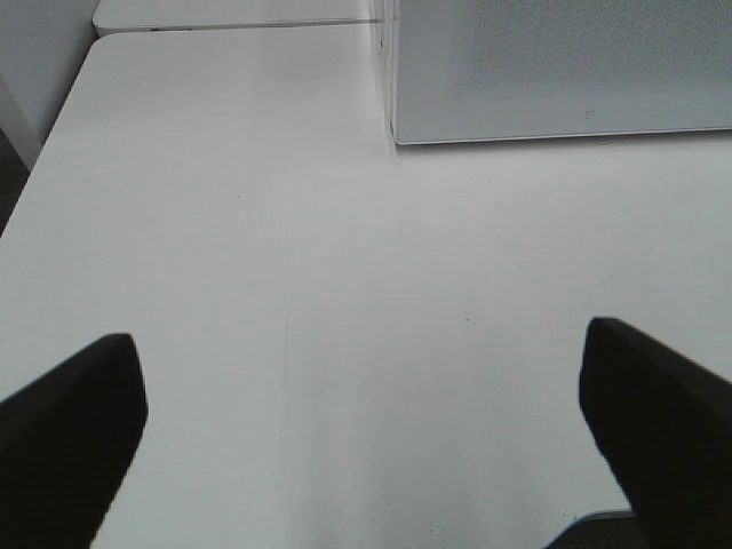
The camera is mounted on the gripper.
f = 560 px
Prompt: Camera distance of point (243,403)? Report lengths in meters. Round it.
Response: Around 0.38 meters.

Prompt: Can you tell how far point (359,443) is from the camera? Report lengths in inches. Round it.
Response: Around 14 inches.

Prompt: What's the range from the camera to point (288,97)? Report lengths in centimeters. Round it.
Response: Around 60 centimeters.

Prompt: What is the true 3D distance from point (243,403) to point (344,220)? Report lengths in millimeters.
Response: Around 179 millimeters.

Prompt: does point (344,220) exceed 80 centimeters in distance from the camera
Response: No.

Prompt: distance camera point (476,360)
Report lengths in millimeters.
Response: Around 399 millimeters.

